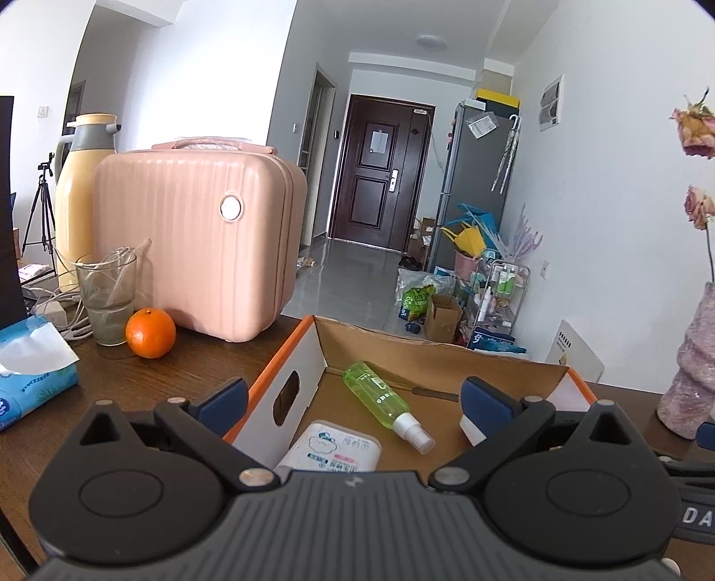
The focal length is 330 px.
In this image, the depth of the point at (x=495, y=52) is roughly 96.1 in.
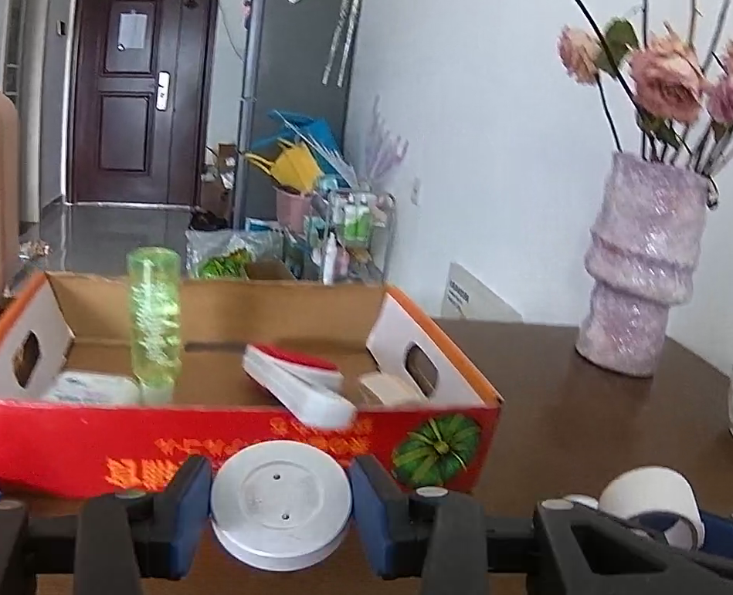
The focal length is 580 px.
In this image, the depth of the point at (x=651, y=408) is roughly 21.4 in.
